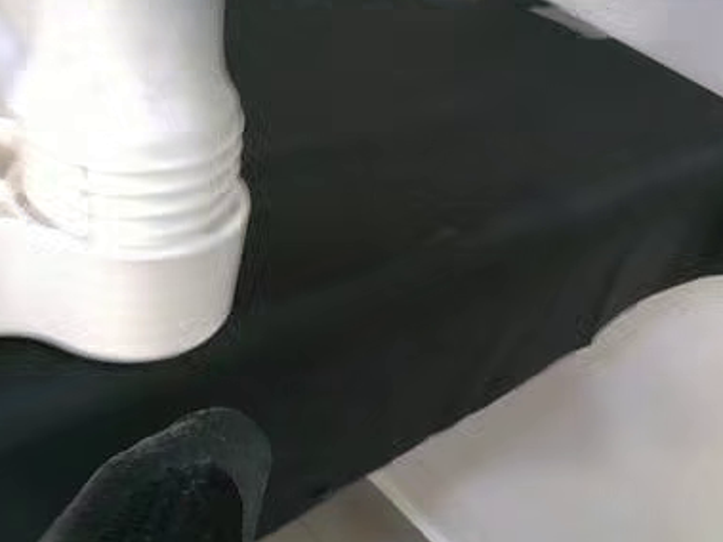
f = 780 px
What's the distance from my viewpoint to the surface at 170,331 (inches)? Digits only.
9.5
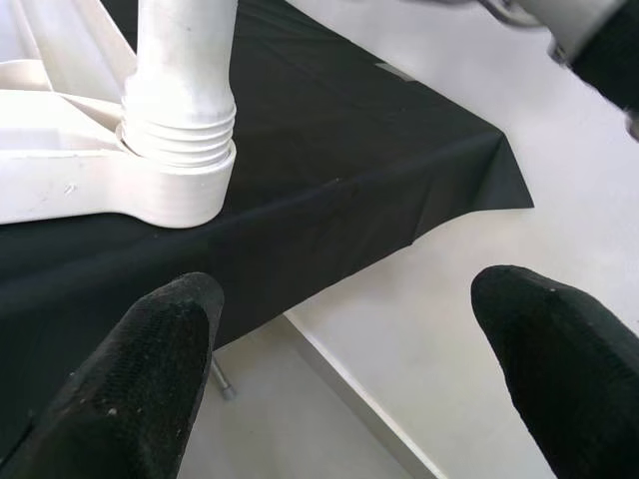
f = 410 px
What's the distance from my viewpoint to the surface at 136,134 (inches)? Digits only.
8.4
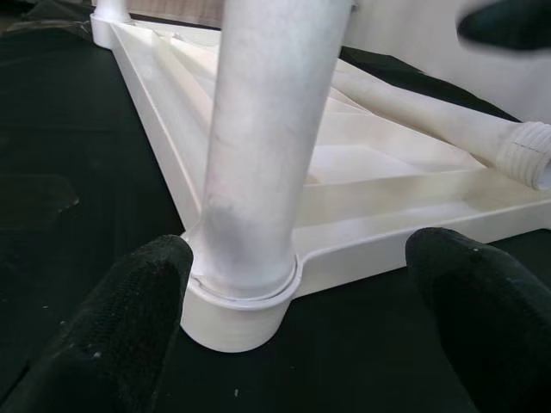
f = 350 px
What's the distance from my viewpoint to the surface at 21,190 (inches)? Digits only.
8.1
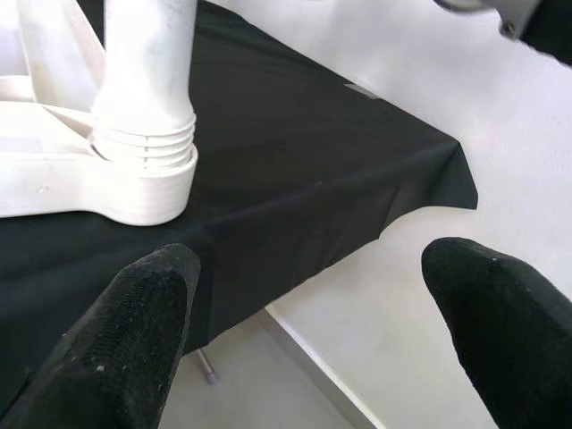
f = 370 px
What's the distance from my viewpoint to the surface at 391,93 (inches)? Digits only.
23.9
